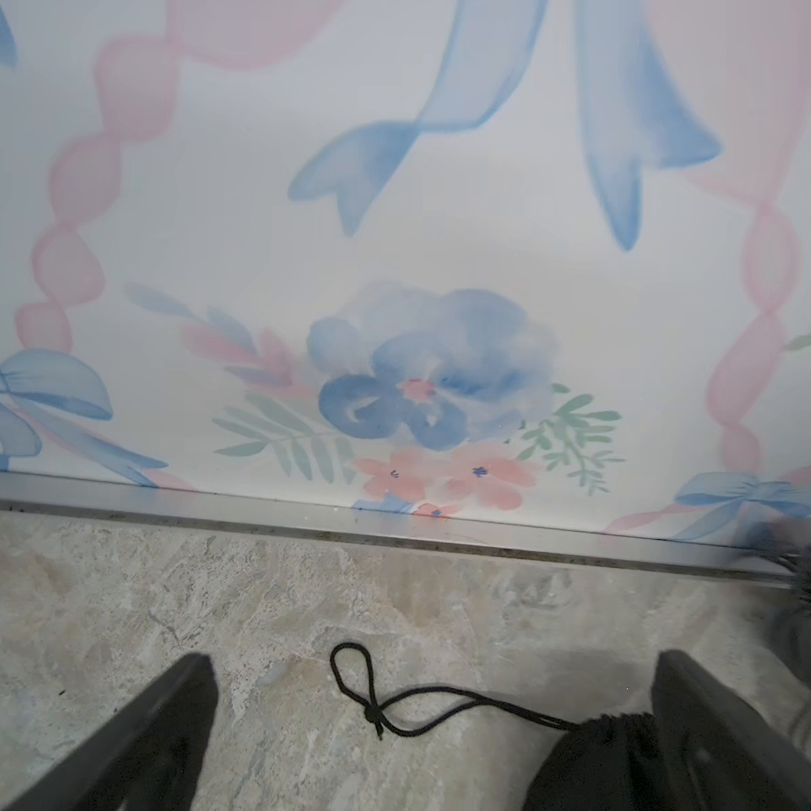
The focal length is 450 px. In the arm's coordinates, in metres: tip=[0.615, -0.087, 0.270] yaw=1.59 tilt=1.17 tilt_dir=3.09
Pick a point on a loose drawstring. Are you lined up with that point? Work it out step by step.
Loose drawstring: at (372, 710)
Going straight down, the gripper lands at: (363, 767)
Gap right in the picture: about 0.003 m
Gap up in the picture: about 0.028 m
Picture right, in the arm's axes = (cos(yaw), sin(yaw)) = (cos(1.59), sin(1.59)) = (-0.019, 1.000)
Picture up, in the arm's axes = (-sin(yaw), cos(yaw)) = (-1.000, -0.019)
Move = gap right * picture right + gap up * picture up = 0.003 * (-0.019, 1.000) + 0.028 * (-1.000, -0.019) = (-0.028, 0.002) m
Goal = tip + move = (0.615, -0.087) + (-0.028, 0.002) = (0.587, -0.085) m
Length of the move = sqrt((-0.028)^2 + 0.002^2) = 0.028 m
Lined up (within 0.02 m)? 0.028 >= 0.02, so no
